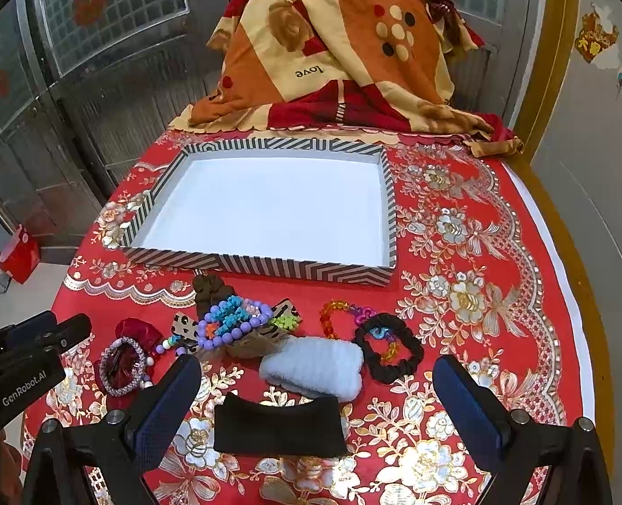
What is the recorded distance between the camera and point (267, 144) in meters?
0.415

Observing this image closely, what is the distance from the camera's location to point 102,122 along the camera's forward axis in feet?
2.540

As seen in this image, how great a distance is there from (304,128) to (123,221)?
0.364 metres

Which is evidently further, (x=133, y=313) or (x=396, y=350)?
(x=133, y=313)

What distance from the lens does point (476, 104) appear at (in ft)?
2.079

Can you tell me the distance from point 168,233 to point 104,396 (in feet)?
0.750

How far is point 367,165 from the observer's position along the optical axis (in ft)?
1.353

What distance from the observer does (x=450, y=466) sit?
166mm

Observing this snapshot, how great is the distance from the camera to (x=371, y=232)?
1.080ft

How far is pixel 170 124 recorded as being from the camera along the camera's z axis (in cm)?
55.2

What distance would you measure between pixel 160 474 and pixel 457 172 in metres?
0.581

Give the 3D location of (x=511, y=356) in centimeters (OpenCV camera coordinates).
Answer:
(21.8, 10.6, 22.4)

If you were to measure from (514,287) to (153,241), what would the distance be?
481mm

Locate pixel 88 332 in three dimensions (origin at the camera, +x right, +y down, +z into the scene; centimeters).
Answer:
(-16.6, 5.4, 14.8)

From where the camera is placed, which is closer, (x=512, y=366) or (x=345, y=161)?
(x=512, y=366)

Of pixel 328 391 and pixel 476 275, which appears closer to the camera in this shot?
pixel 328 391

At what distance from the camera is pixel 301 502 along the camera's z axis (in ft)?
0.520

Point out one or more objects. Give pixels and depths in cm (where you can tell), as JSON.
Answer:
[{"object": "pale blue scrunchie", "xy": [313, 371], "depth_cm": 20.1}, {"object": "striped tray", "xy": [266, 271], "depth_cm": 28.4}, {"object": "brown scrunchie", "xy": [212, 288], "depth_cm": 26.5}, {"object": "orange bead bracelet", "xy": [337, 315]}, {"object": "purple bead bracelet", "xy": [228, 324]}, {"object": "black scrunchie", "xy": [388, 351], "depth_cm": 23.8}]
